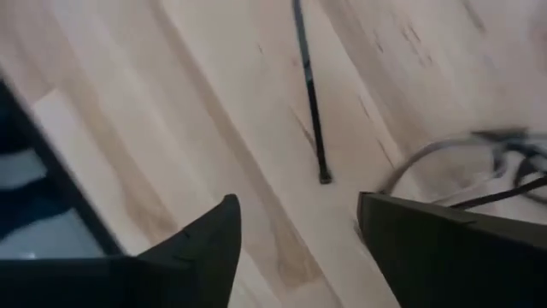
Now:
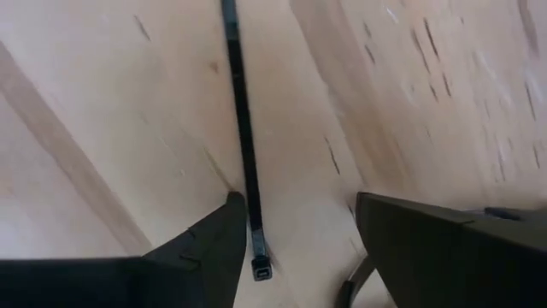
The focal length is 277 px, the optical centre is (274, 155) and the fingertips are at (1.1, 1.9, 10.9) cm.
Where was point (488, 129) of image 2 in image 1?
[461, 80]
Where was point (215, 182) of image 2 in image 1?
[299, 132]
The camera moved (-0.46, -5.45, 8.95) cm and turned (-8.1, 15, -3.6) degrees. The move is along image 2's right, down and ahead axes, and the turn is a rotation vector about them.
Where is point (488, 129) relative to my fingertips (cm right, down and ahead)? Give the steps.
In image 1: (461, 80)
Lens distortion: small
Without the rotation = (461, 80) rotated by (8.1, -15, 3.6) degrees = (380, 58)
Shift in x = 380 - 488 = -108 px
Pixels from centre = 380 - 274 = 106 px
Depth = (focal length × move right - pixels from centre × move ahead) / shift = (277 × (-0.46) - 106 × 8.95) / (-108) = (-127.42 - 948.7) / (-108) = -1076.12 / (-108) = 10.0 cm
Right of the camera = (x - centre x) × depth / focal length = (488 - 274) × 10.0 / 277 = 7.7 cm
Down from the camera = (y - centre y) × depth / focal length = (129 - 155) × 10.0 / 277 = -0.9 cm
Offset = (right, down, depth) - fingertips = (7.7, -0.9, 10.0) - (1.1, 1.9, 10.9) = (6.6, -2.8, -0.9) cm
Between the fingers? no
